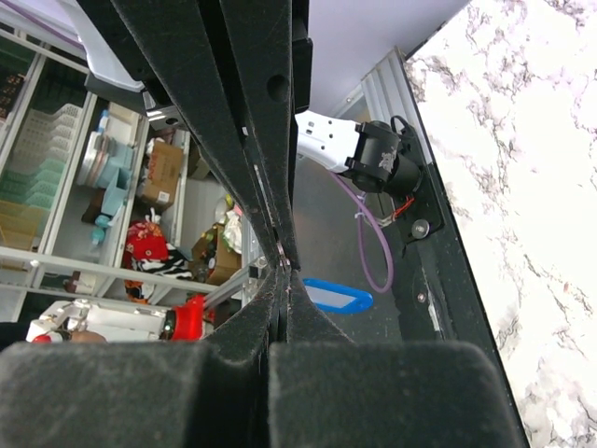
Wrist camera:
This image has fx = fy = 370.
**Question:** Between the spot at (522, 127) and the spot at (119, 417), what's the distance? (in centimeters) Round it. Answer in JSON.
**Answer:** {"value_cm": 55}

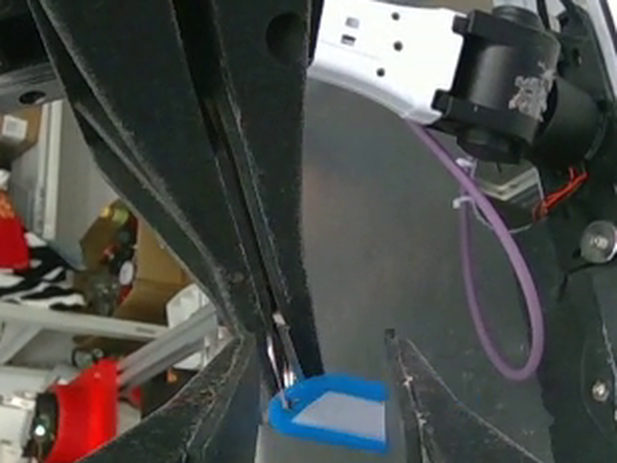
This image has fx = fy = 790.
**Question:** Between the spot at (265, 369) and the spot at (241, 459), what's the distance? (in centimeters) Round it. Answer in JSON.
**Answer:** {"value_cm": 5}

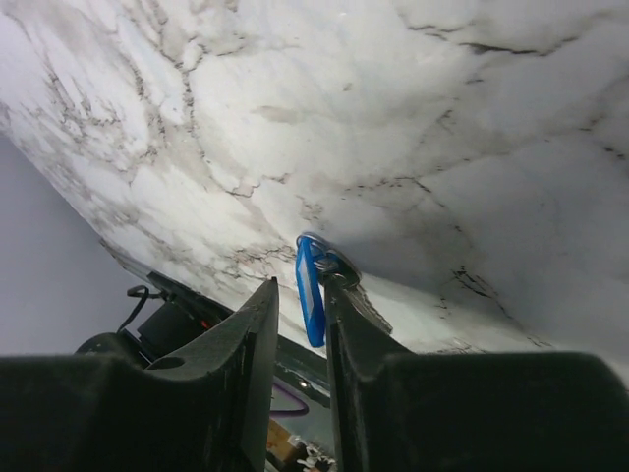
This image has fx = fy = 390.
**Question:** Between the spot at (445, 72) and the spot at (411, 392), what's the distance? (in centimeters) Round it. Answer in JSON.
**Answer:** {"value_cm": 7}

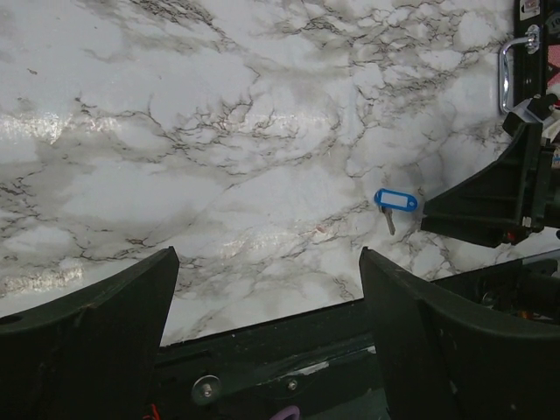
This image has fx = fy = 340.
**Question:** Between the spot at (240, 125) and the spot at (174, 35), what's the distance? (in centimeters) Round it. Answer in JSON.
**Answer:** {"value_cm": 9}

